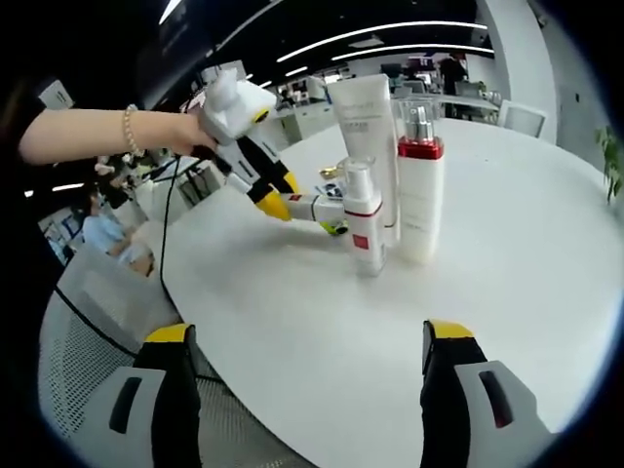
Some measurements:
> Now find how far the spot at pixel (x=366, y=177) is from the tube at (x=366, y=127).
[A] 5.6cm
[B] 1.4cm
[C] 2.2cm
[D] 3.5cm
A
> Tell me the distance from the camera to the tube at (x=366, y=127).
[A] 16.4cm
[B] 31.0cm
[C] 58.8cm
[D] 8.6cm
A
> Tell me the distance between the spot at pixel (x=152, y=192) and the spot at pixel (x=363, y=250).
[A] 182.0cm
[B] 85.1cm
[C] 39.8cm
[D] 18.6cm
A
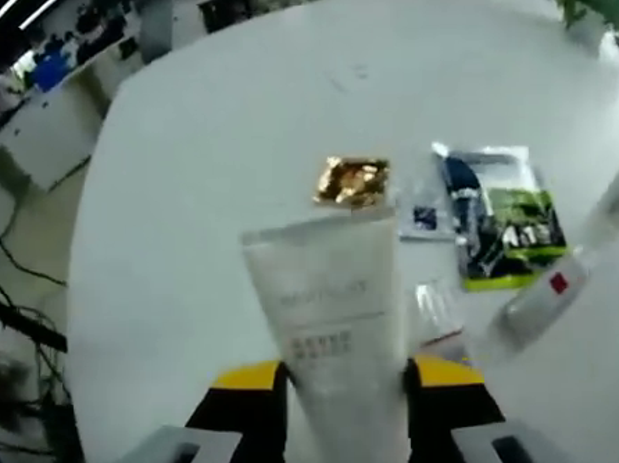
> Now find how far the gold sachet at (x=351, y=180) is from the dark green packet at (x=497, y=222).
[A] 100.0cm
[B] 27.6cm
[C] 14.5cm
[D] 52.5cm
C
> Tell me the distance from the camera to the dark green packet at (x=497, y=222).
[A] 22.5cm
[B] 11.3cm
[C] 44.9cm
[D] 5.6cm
A
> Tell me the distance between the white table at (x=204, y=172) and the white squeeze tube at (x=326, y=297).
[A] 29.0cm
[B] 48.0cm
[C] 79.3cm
A
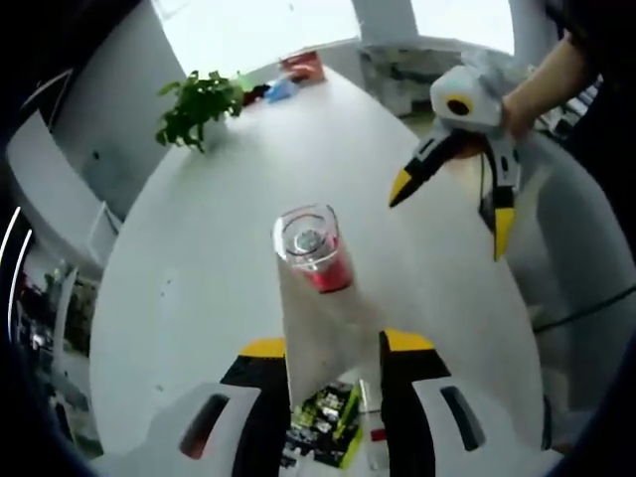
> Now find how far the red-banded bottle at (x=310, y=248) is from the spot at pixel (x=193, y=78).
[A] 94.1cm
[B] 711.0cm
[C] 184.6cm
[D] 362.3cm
A
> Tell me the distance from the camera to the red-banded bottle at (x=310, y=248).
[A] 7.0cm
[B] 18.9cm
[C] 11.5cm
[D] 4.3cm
C
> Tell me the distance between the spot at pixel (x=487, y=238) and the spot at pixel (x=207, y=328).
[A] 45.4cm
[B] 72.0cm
A
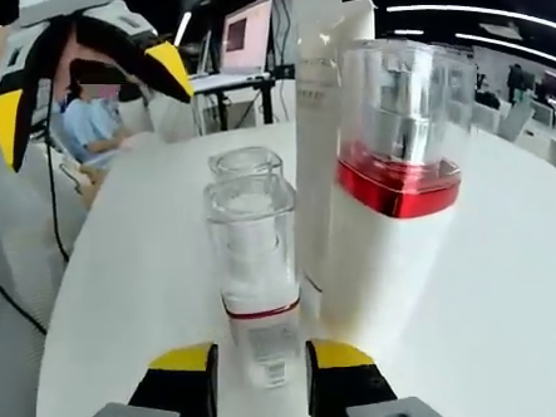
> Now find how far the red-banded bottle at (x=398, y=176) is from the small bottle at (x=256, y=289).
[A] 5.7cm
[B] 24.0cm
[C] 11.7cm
A
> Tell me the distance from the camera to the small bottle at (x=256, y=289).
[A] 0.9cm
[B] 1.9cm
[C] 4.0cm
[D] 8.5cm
D
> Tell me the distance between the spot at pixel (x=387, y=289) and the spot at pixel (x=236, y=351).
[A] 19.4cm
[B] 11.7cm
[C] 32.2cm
B
